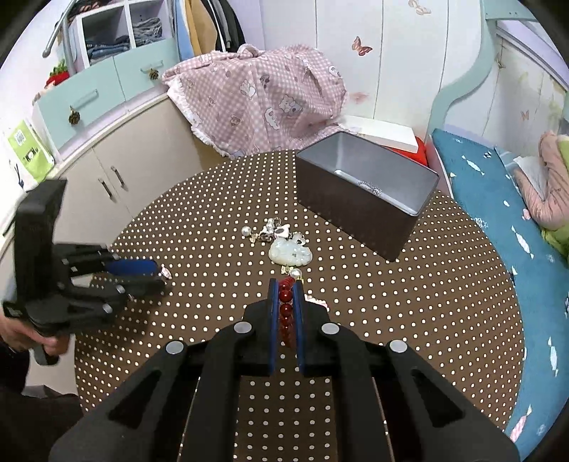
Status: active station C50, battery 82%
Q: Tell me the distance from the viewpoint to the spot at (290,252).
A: The depth is 22.0 centimetres.
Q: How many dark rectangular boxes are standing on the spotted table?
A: One
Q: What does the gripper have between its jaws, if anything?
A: Something small and dark red
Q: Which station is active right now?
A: C50
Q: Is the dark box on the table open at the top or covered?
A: The dark box is open at the top.
